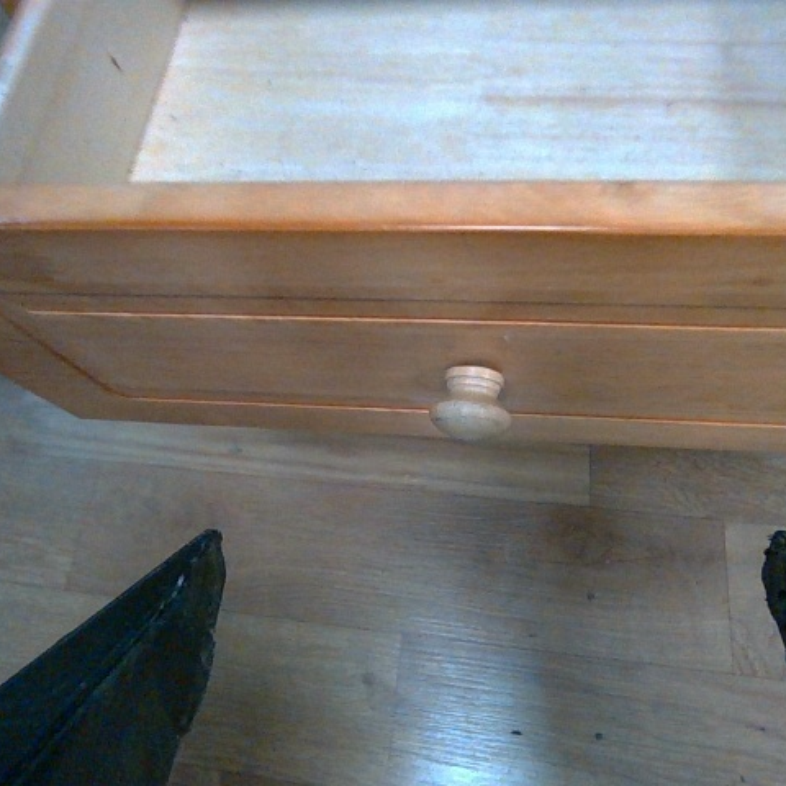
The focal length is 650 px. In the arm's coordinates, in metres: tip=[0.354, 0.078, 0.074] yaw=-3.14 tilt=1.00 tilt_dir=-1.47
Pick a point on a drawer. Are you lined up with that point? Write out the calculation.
Drawer: at (444, 264)
Where the gripper would land if lowered vertically: (513, 689)
Error right in the image ≈ -0.008 m
Error up in the image ≈ 0.070 m
Image right, in the arm's axes = (cos(yaw), sin(yaw)) = (cos(-3.14), sin(-3.14)) = (-1.000, -0.002)
Image up, in the arm's axes = (-sin(yaw), cos(yaw)) = (0.002, -1.000)
Move = error right * image right + error up * image up = -0.008 * (-1.000, -0.002) + 0.070 * (0.002, -1.000) = (0.008, -0.070) m
Target = tip + move = (0.354, 0.078) + (0.008, -0.070) = (0.362, 0.008) m
Length of the move = sqrt(0.008^2 + (-0.070)^2) = 0.070 m
Lined up (within 0.02 m)? 0.070 >= 0.02, so no
